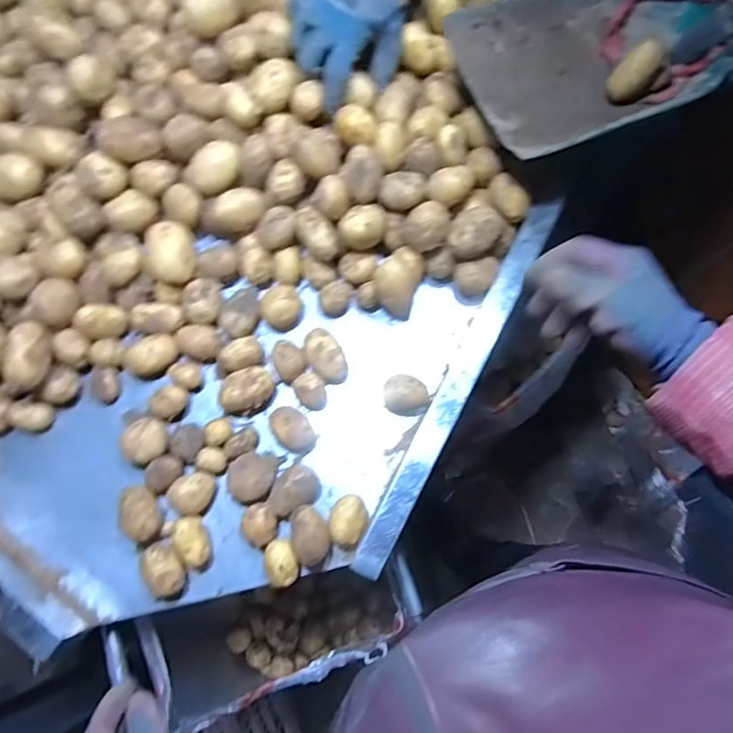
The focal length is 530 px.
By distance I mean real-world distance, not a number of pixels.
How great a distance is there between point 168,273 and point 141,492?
0.683ft

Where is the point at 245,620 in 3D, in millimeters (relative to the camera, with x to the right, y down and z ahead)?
(-169, 357, 738)

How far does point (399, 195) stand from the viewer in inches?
20.13

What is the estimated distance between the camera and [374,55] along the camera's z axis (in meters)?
0.549

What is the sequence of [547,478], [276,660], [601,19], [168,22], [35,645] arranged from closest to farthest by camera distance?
[35,645]
[601,19]
[168,22]
[276,660]
[547,478]

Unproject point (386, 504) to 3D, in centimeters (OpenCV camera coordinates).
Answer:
(1.7, 11.8, 44.6)

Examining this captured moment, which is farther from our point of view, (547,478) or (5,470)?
(547,478)

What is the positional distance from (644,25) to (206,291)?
19.84 inches

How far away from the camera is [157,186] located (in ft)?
1.790

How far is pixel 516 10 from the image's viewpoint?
0.515 meters

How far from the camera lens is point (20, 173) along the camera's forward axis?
541mm

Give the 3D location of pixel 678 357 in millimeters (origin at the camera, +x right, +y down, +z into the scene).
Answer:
(213, -6, 351)

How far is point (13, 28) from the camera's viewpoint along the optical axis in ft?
2.016

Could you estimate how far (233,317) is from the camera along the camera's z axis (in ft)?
1.721

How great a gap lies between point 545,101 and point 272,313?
0.347 meters

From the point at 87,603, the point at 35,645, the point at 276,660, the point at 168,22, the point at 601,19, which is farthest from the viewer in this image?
the point at 276,660

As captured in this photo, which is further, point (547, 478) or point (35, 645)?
point (547, 478)

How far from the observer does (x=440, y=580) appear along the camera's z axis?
1047 mm

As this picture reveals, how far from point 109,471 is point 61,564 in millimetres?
90

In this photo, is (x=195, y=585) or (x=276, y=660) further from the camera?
(x=276, y=660)

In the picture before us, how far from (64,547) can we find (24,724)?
0.638 m

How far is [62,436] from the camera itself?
1.742 ft

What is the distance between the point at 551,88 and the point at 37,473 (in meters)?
0.633
